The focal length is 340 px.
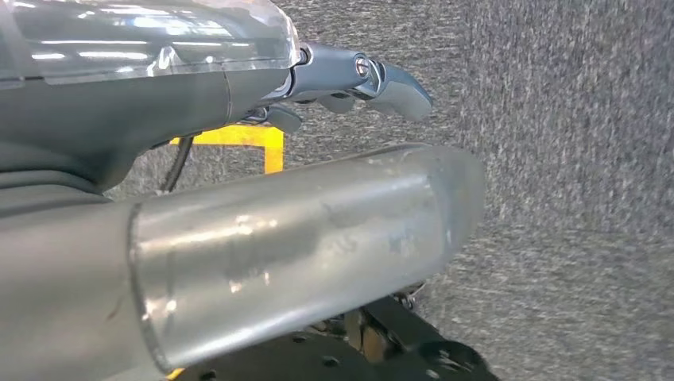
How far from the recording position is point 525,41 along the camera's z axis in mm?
305

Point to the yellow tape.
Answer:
(239, 138)

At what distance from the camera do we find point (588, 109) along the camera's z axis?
0.969ft
